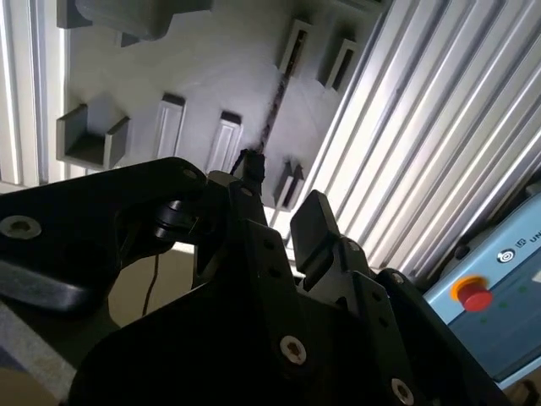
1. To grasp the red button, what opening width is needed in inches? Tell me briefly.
1.0 inches wide.
